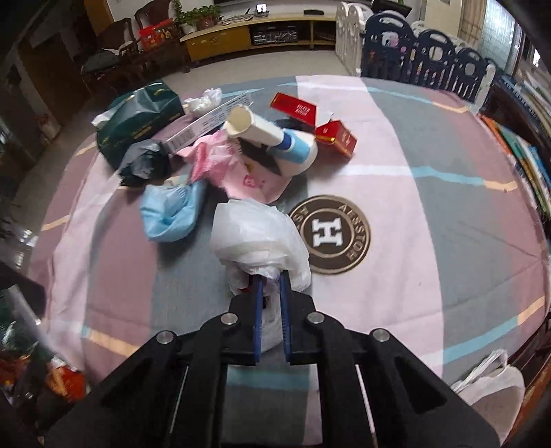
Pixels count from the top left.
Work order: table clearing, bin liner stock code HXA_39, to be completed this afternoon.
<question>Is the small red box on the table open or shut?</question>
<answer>The red box looks open.</answer>
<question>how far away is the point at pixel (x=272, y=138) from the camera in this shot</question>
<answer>15.4 centimeters</answer>
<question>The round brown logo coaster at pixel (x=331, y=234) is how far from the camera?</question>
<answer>18.9 centimeters</answer>
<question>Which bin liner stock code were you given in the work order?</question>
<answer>HXA_39</answer>
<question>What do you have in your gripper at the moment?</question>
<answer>A crumpled white plastic bag</answer>
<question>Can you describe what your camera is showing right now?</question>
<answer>My gripper is over a striped tablecloth with a pile of crumpled bags, wrappers and small packages on it, with chairs and a wooden cabinet in the background.</answer>
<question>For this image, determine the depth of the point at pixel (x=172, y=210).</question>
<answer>17.6 centimeters</answer>
